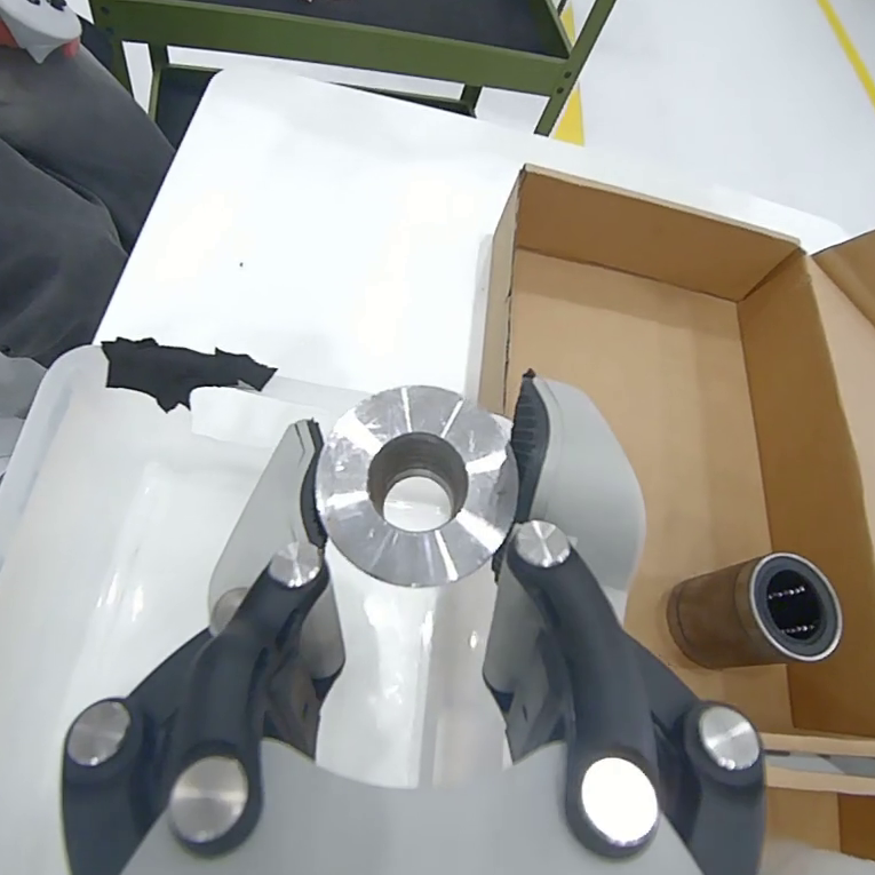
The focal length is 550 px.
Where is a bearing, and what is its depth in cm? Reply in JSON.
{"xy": [747, 613], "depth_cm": 25.3}
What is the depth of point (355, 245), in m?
0.384
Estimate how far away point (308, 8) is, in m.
0.769
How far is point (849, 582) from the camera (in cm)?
29.1
